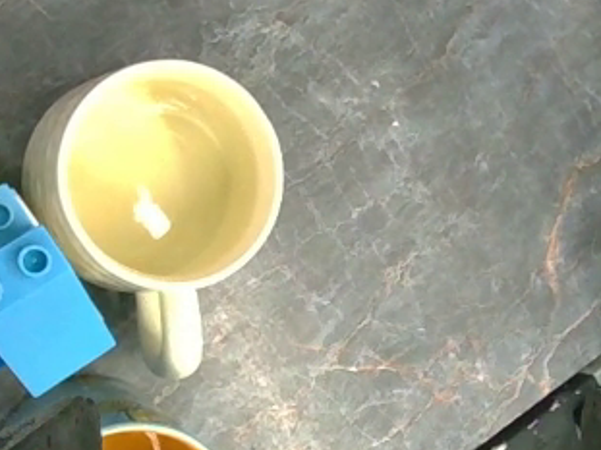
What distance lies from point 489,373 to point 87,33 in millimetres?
289

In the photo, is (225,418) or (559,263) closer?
(225,418)

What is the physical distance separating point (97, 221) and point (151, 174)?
34mm

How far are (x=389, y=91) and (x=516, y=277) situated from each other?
136mm

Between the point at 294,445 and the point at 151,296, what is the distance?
0.13 m

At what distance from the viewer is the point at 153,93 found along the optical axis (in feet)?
1.24

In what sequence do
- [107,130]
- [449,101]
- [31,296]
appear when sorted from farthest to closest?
1. [449,101]
2. [107,130]
3. [31,296]

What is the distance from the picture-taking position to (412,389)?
0.47 meters

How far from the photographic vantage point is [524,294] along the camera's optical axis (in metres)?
0.50

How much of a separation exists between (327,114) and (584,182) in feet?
0.58

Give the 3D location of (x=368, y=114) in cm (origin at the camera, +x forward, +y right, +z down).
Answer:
(46.0, 3.7, -5.9)

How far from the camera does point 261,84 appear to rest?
1.435ft

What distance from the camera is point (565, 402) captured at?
1.672ft

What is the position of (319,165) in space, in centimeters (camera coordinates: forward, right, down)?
(44.9, 1.1, -3.1)

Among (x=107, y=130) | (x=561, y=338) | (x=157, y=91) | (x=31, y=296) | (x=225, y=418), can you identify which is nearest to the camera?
(x=31, y=296)

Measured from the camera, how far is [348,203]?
0.46 m

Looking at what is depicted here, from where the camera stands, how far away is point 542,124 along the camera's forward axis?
504 millimetres

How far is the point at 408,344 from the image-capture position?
1.539 ft

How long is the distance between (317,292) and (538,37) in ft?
0.67

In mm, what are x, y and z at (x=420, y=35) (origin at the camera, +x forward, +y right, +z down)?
(472, 67, -104)

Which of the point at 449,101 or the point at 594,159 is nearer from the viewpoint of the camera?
the point at 449,101

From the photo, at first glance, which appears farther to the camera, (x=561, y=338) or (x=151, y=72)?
(x=561, y=338)

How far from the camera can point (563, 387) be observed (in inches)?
20.33
